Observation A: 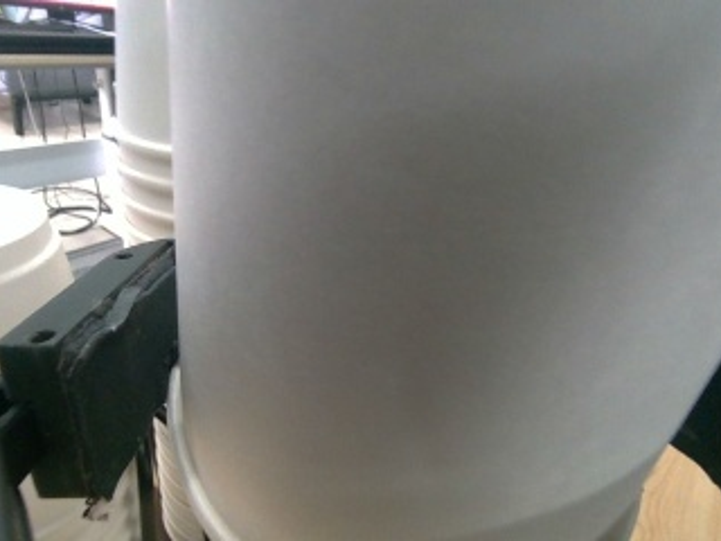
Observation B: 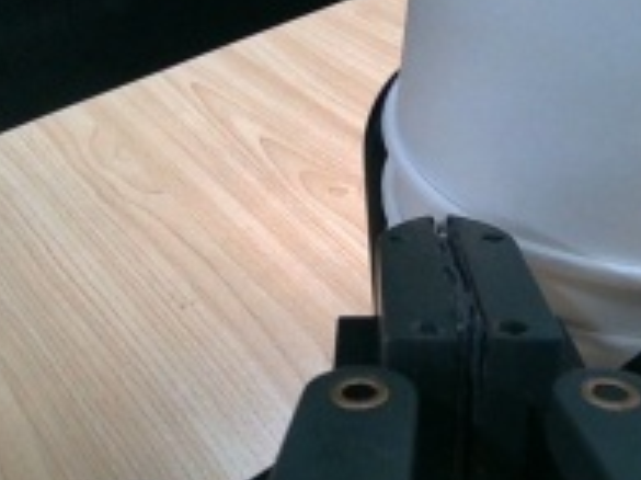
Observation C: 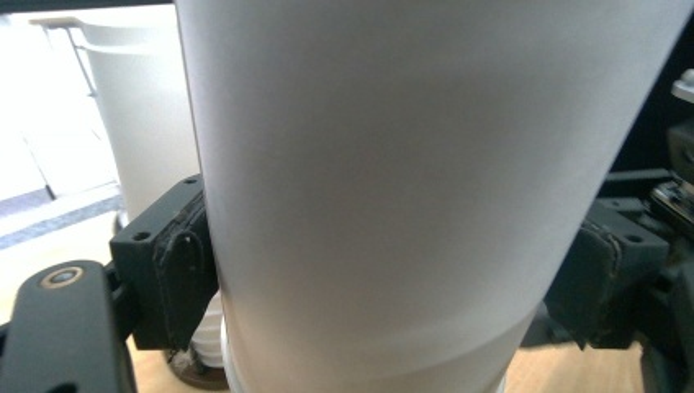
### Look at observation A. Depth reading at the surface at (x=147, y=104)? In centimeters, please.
17.1

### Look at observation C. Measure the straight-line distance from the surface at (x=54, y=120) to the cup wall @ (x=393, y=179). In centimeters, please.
224.3

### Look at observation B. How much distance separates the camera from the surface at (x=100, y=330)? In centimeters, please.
28.3

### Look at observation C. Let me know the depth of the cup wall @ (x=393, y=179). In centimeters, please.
4.6

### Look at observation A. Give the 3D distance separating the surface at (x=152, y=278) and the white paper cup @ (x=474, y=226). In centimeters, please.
6.1

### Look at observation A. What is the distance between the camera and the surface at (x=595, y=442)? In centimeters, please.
5.8

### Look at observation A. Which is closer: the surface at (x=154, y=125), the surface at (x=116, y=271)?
surface at (x=116, y=271)

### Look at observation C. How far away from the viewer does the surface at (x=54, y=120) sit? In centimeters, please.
172.7

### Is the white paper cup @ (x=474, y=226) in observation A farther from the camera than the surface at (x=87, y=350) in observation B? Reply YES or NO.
NO.

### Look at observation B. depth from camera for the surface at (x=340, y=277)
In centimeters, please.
29.1

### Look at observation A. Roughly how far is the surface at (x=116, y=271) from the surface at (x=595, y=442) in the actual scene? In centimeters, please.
7.8

